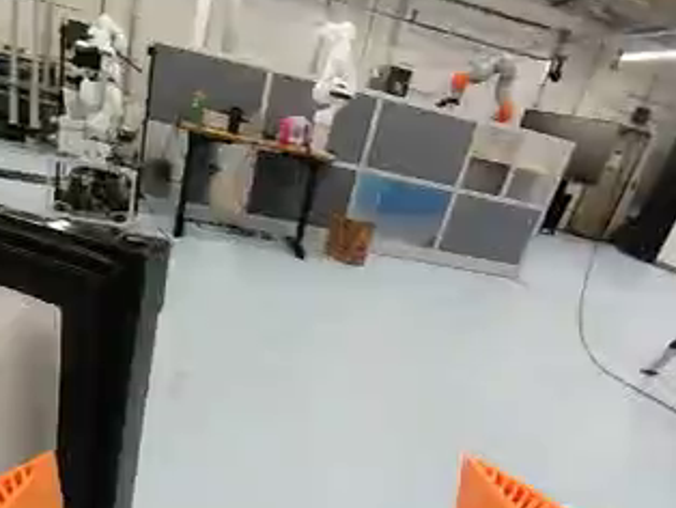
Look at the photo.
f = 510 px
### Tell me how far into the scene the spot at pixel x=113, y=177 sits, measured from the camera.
10.4 ft

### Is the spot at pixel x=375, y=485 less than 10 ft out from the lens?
yep

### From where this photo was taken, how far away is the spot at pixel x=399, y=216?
15.0 ft

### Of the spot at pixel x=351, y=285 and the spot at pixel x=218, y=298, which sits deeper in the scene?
the spot at pixel x=351, y=285

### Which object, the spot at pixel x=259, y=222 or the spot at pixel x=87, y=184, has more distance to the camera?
the spot at pixel x=259, y=222

